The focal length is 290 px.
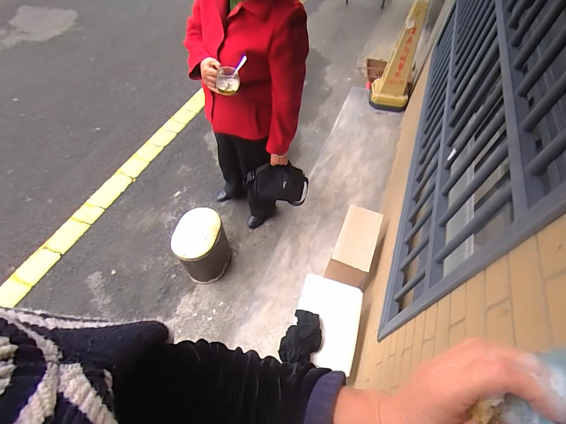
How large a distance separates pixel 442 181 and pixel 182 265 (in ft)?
4.75

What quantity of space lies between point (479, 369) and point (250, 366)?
8.61 inches

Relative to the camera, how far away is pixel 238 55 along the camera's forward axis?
3.296 ft

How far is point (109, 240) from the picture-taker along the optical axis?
1846 mm

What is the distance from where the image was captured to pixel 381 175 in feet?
6.47

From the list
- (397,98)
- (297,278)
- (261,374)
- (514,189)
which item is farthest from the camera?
(397,98)

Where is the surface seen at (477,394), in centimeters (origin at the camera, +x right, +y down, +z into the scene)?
(14.2, 13.3, 21.0)

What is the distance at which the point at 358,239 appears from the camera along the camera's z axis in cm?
133.0

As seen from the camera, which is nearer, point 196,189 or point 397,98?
point 196,189

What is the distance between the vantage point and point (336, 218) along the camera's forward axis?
180.5 cm

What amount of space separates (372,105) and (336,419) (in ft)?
8.22

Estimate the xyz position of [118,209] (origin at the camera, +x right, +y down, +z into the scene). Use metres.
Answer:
(-1.144, -0.016, 2.002)

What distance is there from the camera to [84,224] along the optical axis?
76.94 inches

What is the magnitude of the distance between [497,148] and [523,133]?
0.11 meters

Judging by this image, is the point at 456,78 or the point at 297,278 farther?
the point at 297,278

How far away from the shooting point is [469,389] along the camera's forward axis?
0.701 ft

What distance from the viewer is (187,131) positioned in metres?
2.54

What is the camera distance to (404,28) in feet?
6.37

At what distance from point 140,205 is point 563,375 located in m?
2.18

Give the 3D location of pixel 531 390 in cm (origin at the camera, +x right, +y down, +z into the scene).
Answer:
(17.2, 12.4, 19.9)

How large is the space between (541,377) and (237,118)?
1.19 m

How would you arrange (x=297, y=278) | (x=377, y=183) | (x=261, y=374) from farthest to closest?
1. (x=377, y=183)
2. (x=297, y=278)
3. (x=261, y=374)

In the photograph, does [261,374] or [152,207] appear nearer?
[261,374]
